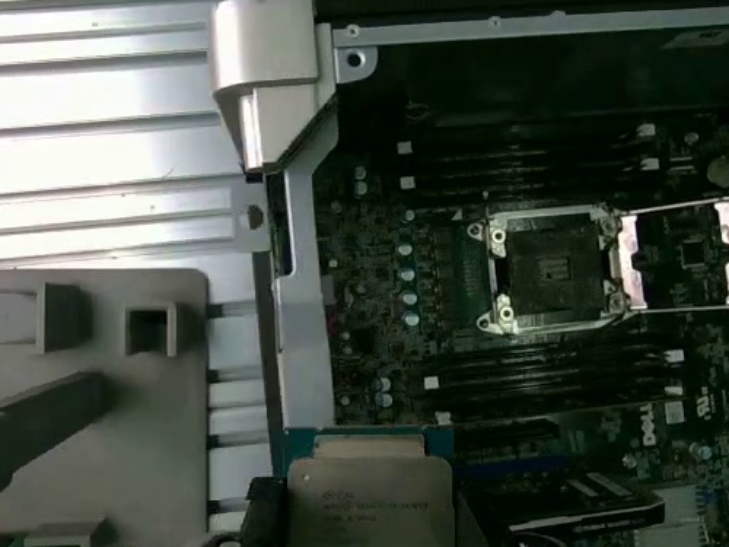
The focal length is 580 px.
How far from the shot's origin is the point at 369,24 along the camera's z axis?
7.73 inches

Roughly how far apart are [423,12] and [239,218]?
0.095 metres

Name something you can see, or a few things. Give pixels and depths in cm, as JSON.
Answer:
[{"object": "open black-framed motherboard socket", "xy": [550, 272], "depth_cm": 35.6}, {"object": "cpu", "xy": [369, 530], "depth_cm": 14.8}, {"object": "grey moulded parts holder", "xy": [45, 398], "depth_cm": 26.5}]

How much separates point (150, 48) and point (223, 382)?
212mm

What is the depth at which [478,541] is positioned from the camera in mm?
124

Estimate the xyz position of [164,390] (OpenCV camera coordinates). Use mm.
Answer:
(-121, 70, 341)

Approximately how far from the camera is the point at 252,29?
190 mm

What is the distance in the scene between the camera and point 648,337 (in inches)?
14.27

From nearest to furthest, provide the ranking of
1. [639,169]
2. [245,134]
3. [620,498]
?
[245,134] < [620,498] < [639,169]

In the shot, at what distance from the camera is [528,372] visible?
35.2 cm

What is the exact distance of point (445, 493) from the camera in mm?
149

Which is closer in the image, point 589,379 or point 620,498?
point 620,498

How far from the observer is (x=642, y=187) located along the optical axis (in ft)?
1.202

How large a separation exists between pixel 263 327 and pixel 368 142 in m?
0.126

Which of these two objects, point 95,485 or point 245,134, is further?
point 95,485

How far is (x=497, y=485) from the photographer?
0.321 meters

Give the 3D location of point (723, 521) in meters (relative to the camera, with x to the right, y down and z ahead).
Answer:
(0.222, 0.153, 0.367)

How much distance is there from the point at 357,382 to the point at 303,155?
16.9 centimetres
